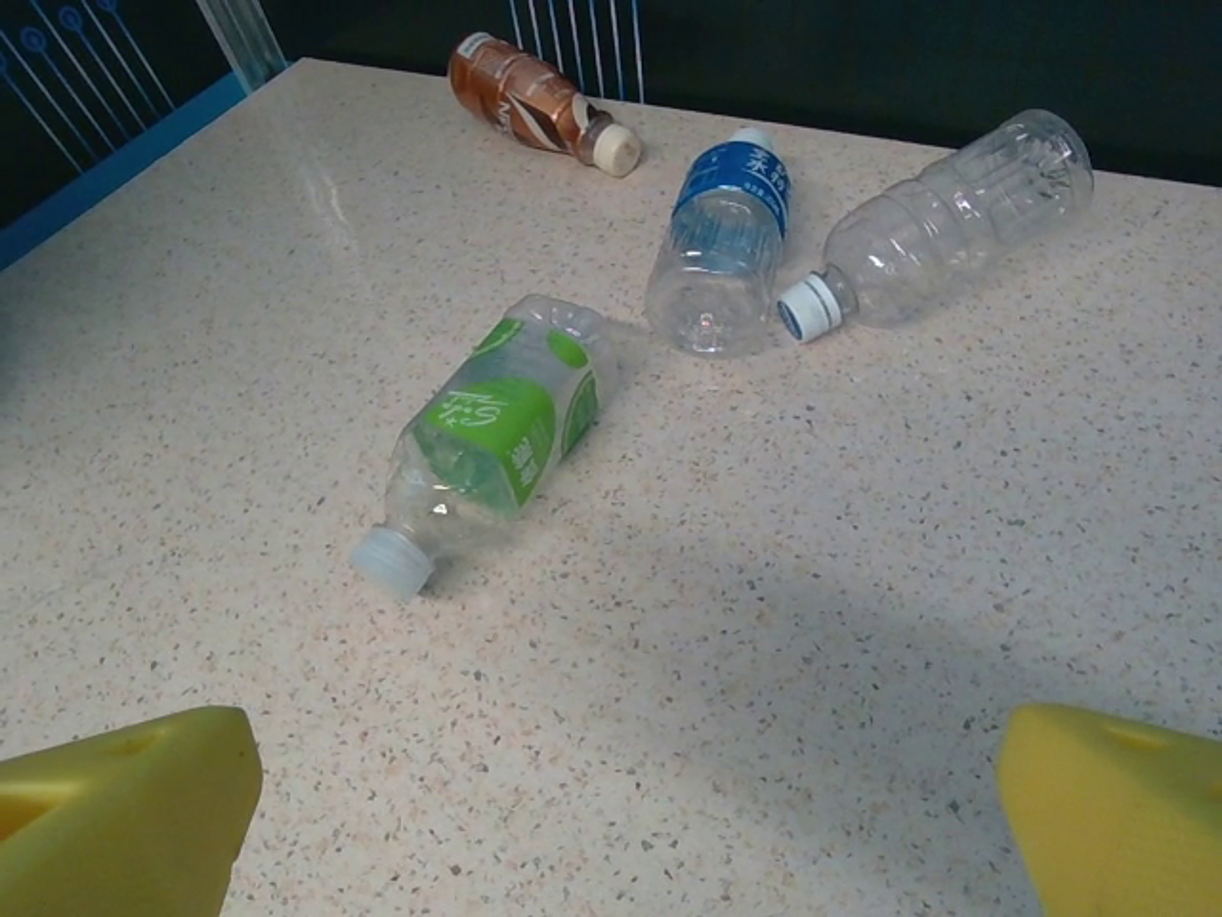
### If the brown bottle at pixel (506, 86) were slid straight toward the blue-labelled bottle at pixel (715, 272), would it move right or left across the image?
Right

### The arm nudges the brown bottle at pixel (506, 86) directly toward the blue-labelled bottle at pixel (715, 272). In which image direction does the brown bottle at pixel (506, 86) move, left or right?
Right

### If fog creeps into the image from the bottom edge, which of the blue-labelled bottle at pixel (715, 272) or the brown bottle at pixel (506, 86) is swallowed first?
The blue-labelled bottle

